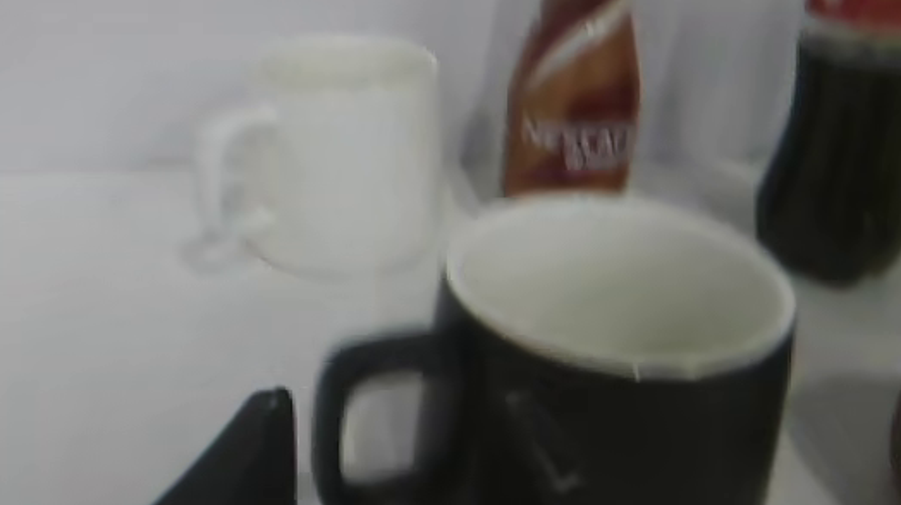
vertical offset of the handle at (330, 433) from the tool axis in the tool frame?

0.045 m down.

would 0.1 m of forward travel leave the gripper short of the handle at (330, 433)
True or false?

False.

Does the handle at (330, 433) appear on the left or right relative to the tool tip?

Left.

